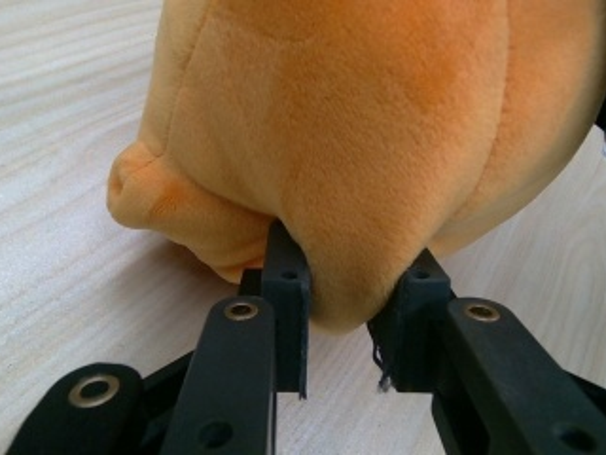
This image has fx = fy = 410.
If I drew a straight line from the spot at (x=565, y=336) to the orange plush toy near (x=353, y=122), how long would it be? Answer in inches.
Answer:
approx. 8 inches
What is the depth value of the orange plush toy near (x=353, y=122)? Answer in inches.
Answer:
approx. 3 inches
I want to know how far the spot at (x=491, y=239) is from the spot at (x=288, y=287). Answer in inches.
Answer:
approx. 7 inches
How far from the camera would you say the spot at (x=288, y=287) is? Answer in inches.
Answer:
approx. 3 inches
How much extra distance from the camera does the spot at (x=572, y=368) have compared with the spot at (x=326, y=163)? Answer in inches.
Answer:
approx. 5 inches
What's the range from the camera to the spot at (x=491, y=239)? Answer in inches.
Answer:
approx. 9 inches
